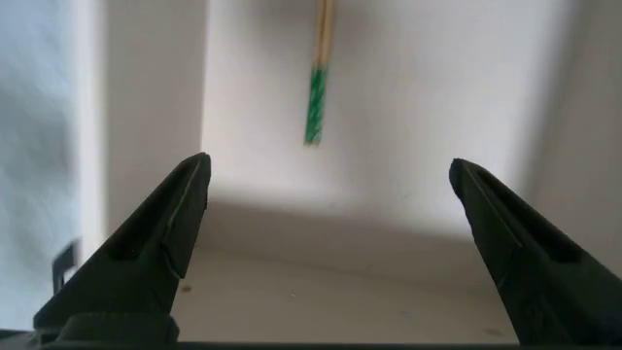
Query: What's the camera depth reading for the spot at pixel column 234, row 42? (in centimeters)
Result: 30.9cm
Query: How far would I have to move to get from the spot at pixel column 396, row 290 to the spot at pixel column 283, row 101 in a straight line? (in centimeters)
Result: 21.9cm
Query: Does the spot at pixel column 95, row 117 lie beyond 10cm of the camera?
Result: yes
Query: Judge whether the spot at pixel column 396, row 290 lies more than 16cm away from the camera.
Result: yes
